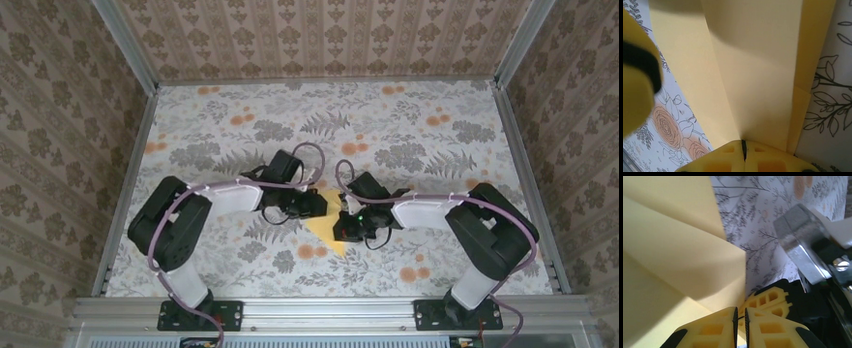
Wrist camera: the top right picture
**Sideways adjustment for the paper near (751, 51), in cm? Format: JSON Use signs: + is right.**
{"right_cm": 0.2}

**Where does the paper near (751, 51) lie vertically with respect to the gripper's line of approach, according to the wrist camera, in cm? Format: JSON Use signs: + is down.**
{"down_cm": -5.2}

